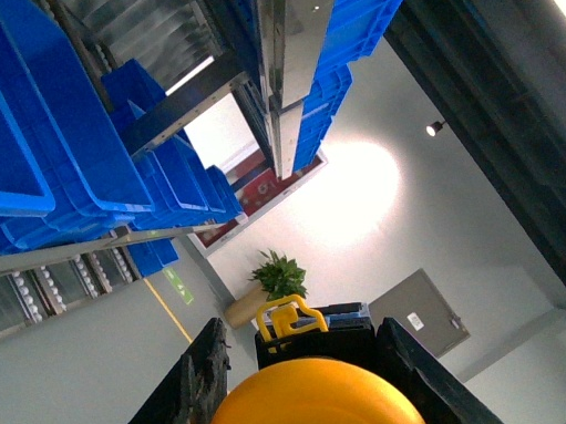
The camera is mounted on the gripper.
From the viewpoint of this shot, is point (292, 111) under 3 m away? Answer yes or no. yes
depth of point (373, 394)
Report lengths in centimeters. 6.8
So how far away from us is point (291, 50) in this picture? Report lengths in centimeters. 58.6
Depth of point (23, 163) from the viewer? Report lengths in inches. 16.2
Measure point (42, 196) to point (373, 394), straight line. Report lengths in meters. 0.414
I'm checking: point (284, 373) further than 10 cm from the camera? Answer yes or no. no
